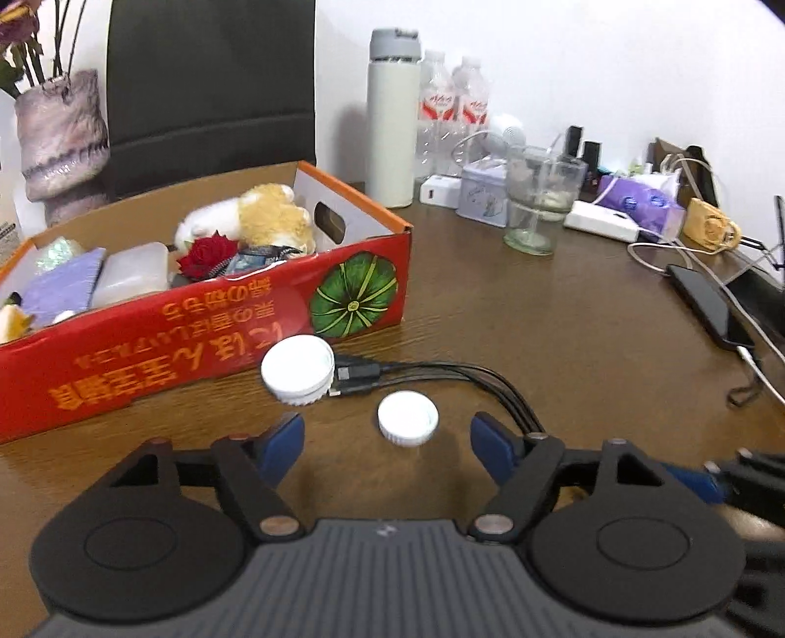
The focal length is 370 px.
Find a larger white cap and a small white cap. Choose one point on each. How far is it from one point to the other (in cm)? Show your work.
Larger white cap: at (298, 364), depth ≈ 19.1 cm
Small white cap: at (407, 418), depth ≈ 17.7 cm
Gap across the image ≈ 6.3 cm
Depth gap = 19.1 - 17.7 = 1.4 cm
Total distance = sqrt(gap across the image^2 + depth gap^2) = sqrt(6.3^2 + 1.4^2) = 6.5 cm
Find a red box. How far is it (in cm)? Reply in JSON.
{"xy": [147, 339], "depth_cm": 15.9}
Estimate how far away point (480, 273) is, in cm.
32.2
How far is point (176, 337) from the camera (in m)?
0.168
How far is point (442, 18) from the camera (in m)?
0.419
